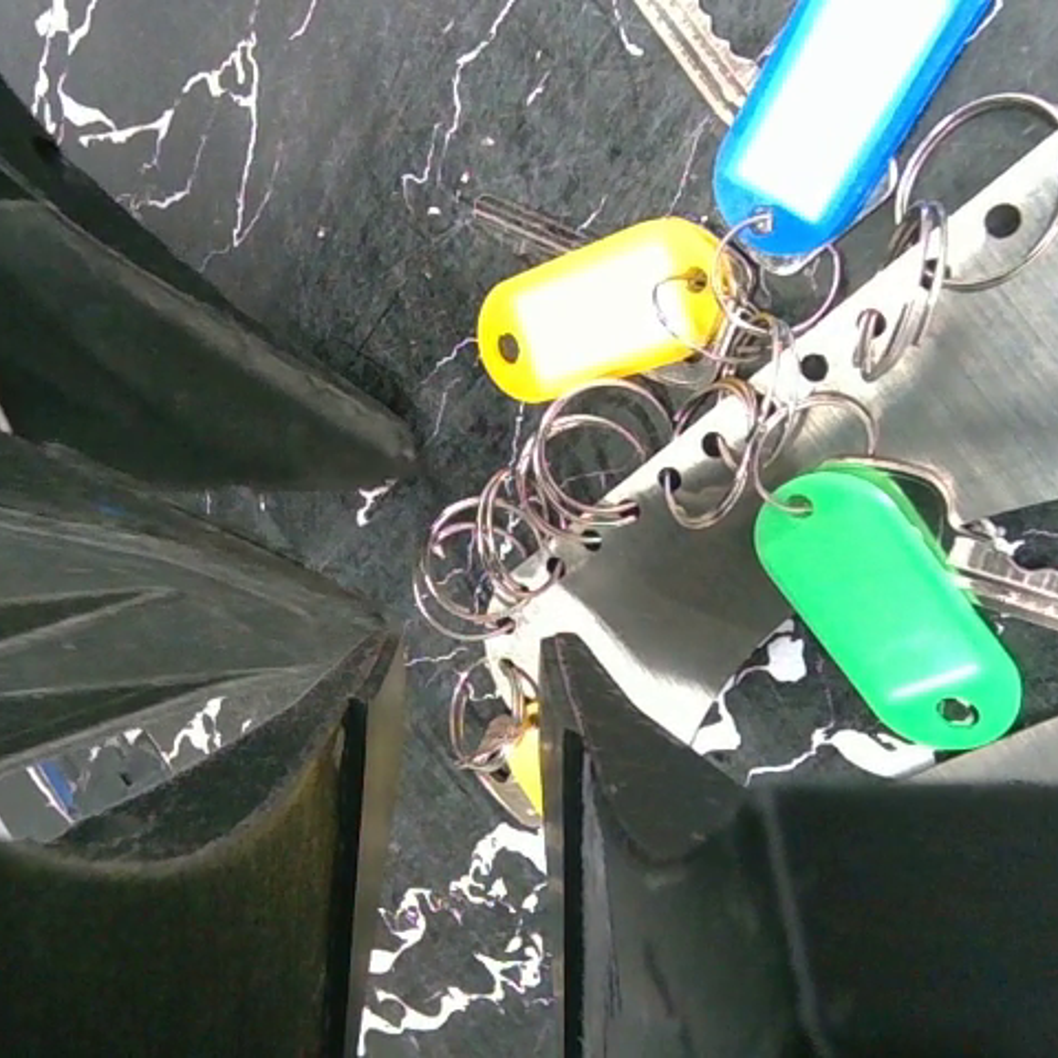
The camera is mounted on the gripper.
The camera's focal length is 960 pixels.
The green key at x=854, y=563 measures 2 centimeters across.
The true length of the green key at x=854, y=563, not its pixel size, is 5 centimeters.
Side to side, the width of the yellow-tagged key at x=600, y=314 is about 2 centimeters.
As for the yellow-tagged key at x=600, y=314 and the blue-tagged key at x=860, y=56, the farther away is the yellow-tagged key.
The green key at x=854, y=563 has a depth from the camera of 14 centimeters.
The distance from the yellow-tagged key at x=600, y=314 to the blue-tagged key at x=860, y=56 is 5 centimeters.
